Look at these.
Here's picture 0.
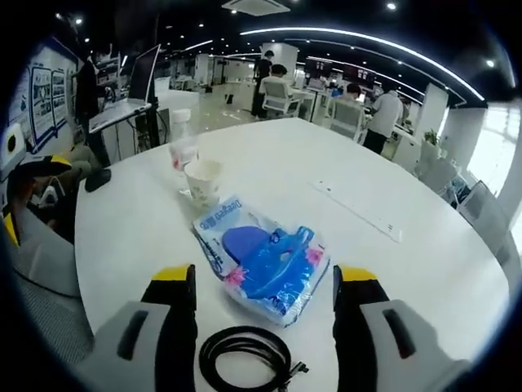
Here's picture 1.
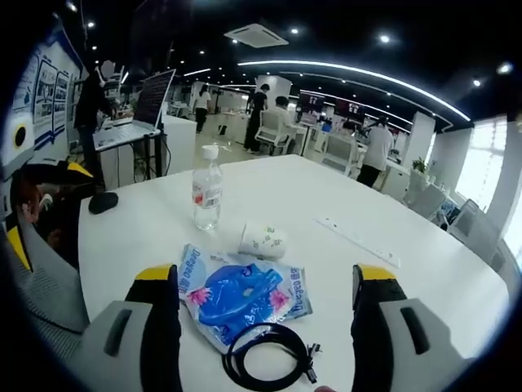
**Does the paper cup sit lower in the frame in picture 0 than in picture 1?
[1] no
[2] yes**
1

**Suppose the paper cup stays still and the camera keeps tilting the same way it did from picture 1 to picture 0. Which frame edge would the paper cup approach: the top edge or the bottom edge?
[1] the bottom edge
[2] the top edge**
2

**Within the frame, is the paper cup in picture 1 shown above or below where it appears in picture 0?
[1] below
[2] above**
1

